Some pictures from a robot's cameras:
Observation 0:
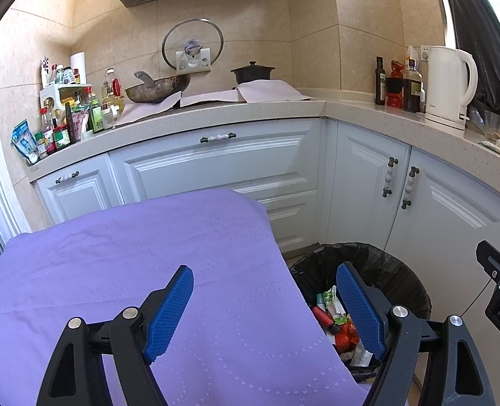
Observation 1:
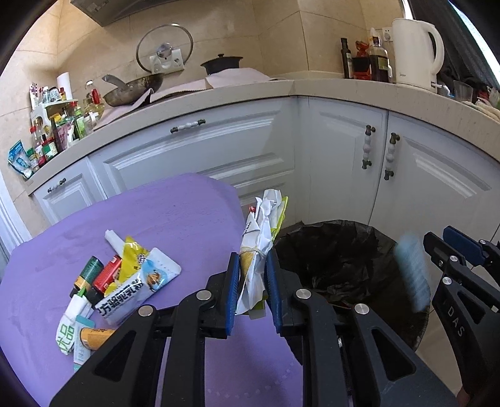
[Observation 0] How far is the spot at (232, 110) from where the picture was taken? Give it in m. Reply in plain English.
Seen from the camera, the spot at (232, 110) lies at a depth of 0.650 m.
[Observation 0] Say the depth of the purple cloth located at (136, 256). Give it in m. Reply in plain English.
The camera depth at the purple cloth located at (136, 256) is 0.319 m.
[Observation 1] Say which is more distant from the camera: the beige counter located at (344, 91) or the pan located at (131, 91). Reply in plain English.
Between the beige counter located at (344, 91) and the pan located at (131, 91), the one lying at greater depth is the pan.
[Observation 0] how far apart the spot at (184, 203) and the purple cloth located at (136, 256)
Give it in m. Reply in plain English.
Measured in 3D, the distance from the spot at (184, 203) to the purple cloth located at (136, 256) is 0.168 m.
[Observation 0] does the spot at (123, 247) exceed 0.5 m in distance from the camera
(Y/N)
N.
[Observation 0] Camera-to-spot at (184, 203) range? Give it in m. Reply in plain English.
The estimated depth of the spot at (184, 203) from the camera is 0.456 m.
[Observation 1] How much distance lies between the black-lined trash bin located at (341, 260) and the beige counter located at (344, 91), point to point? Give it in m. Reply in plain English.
Between the black-lined trash bin located at (341, 260) and the beige counter located at (344, 91), the distance is 0.414 m.
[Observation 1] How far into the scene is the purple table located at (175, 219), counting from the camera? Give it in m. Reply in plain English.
The purple table located at (175, 219) sits 0.262 m from the camera.
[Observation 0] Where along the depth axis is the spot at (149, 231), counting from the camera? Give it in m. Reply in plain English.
The spot at (149, 231) is at a depth of 0.379 m.
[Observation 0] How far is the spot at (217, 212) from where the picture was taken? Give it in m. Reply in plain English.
The spot at (217, 212) has a depth from the camera of 0.417 m.
